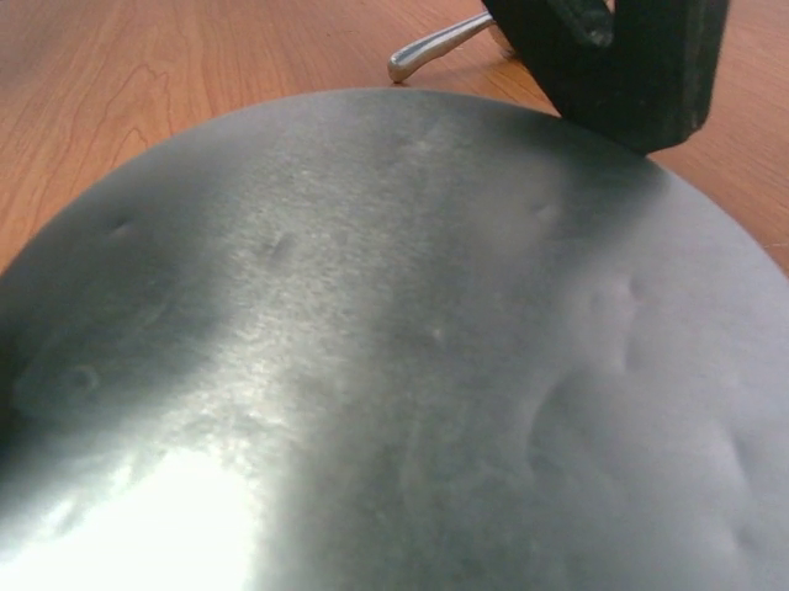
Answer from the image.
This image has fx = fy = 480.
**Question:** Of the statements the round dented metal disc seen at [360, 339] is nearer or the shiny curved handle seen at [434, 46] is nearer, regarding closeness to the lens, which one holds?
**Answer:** the round dented metal disc is nearer

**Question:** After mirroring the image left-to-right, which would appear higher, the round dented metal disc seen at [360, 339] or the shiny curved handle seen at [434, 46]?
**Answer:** the shiny curved handle

